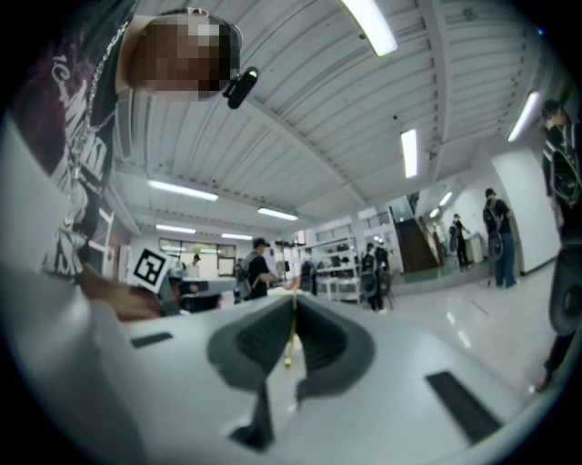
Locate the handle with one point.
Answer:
(293,325)

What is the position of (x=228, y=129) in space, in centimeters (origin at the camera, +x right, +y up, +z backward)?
(-87.0, 133.5, -147.4)

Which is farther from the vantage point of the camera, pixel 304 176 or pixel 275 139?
pixel 304 176

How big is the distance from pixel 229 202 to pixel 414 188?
476.2 cm

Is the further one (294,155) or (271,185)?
(271,185)

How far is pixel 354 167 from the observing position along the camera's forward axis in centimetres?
248.8

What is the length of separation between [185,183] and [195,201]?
0.931m

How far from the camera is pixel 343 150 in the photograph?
2039mm

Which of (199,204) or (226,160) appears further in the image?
(199,204)

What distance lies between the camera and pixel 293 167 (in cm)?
241.1

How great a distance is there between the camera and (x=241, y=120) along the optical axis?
4.553 ft

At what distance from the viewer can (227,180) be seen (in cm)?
247.2

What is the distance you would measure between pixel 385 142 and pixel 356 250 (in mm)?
3033

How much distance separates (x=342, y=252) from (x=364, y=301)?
1499 mm

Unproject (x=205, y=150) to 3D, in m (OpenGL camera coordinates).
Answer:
(-1.348, 1.216, -1.705)

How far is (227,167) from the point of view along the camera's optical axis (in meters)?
2.167

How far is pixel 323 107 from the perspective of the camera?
132.5 cm

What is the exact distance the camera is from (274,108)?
1303 millimetres
